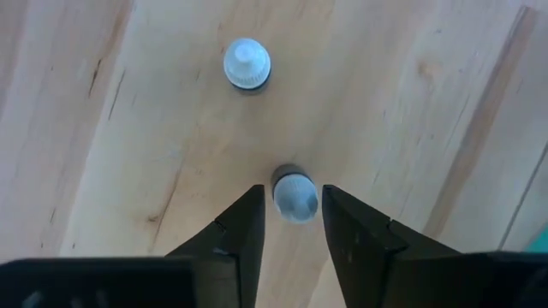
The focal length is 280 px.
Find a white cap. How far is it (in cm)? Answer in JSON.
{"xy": [246, 56], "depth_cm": 9.6}
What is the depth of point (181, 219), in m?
0.144
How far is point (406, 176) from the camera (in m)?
0.145
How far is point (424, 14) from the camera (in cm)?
13.6
